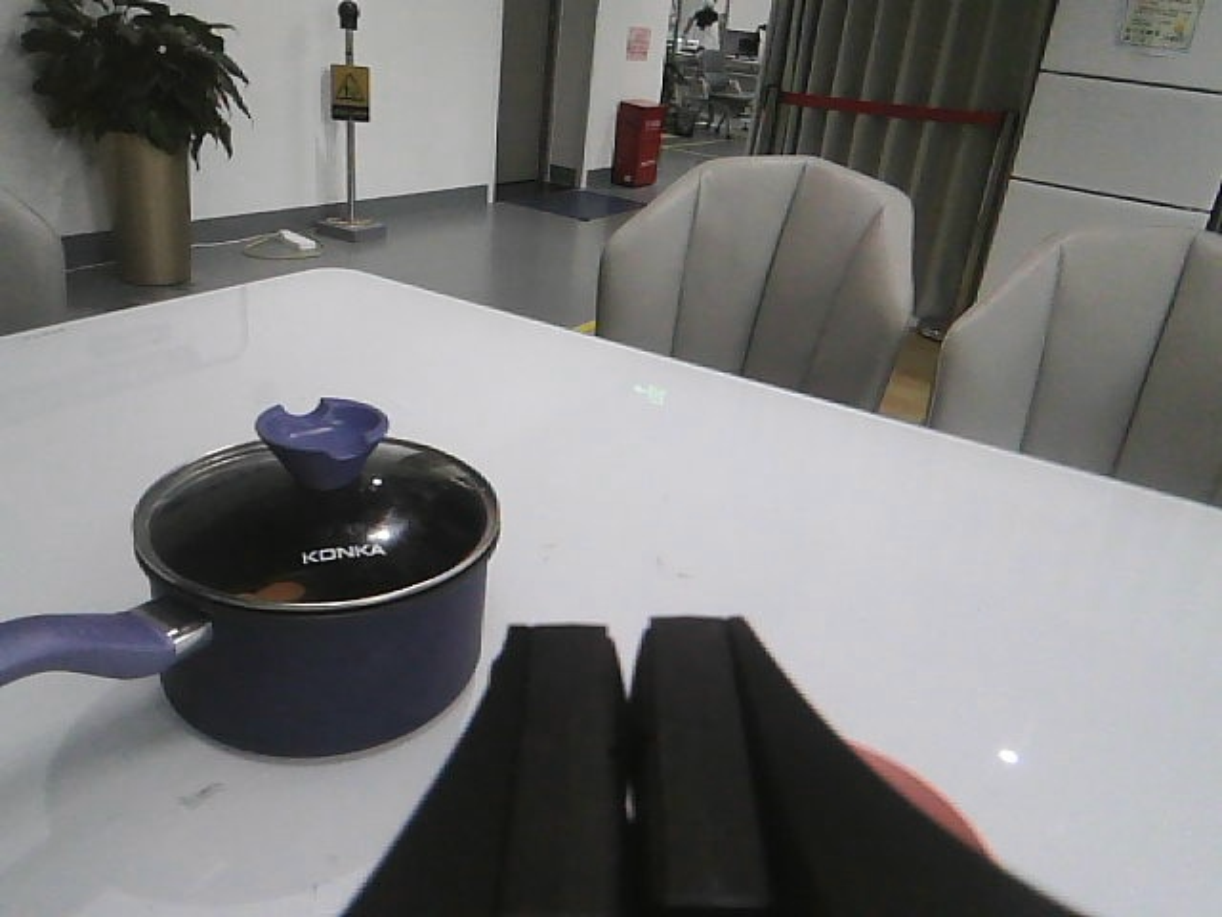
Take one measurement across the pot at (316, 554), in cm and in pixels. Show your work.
Real span ≈ 15.0 cm
Opposite edges: (213, 735), (301, 416)
Span in pixels = √((301 − 213)² + (735 − 416)²) = 331 px
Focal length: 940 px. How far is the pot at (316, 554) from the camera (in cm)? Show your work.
Depth = focal length × real span / span in pixels = 940 × 15.0 / 331 = 42.6 cm
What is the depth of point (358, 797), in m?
0.420
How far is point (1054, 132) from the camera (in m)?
2.914
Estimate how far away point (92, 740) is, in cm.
43.5
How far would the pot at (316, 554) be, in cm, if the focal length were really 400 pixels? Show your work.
Depth = focal length × real span / span in pixels = 400 × 15.0 / 331 = 18.1 cm
